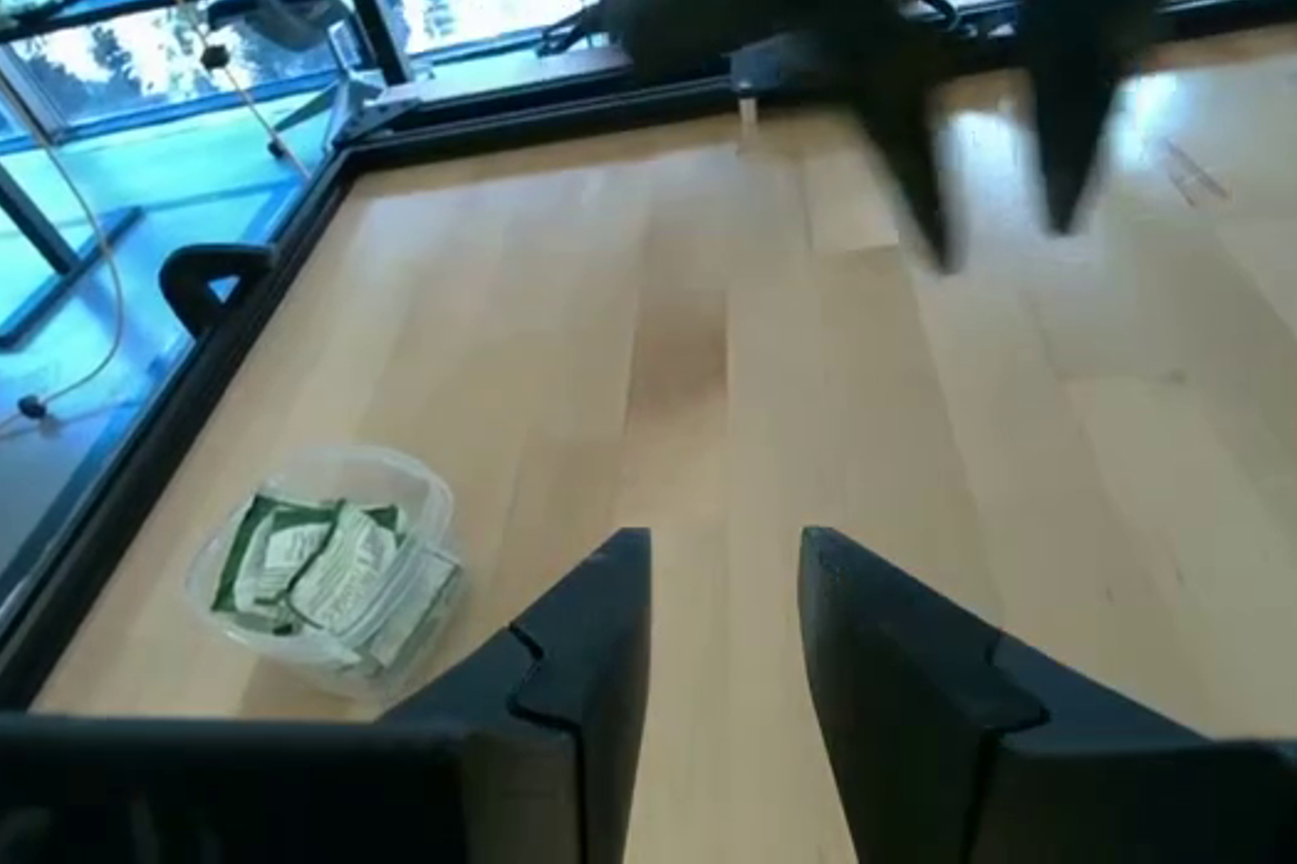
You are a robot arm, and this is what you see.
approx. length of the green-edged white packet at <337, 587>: 4 centimetres
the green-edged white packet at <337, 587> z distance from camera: 27 centimetres
